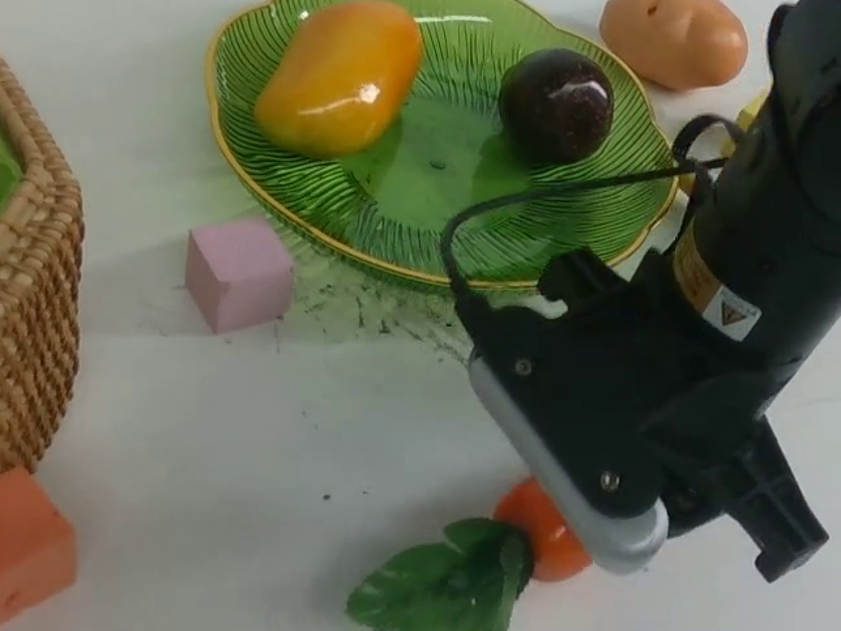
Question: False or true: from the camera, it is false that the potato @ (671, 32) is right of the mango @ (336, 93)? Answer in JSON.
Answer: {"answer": "false"}

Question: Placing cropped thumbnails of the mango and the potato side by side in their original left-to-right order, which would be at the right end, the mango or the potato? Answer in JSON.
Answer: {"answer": "the potato"}

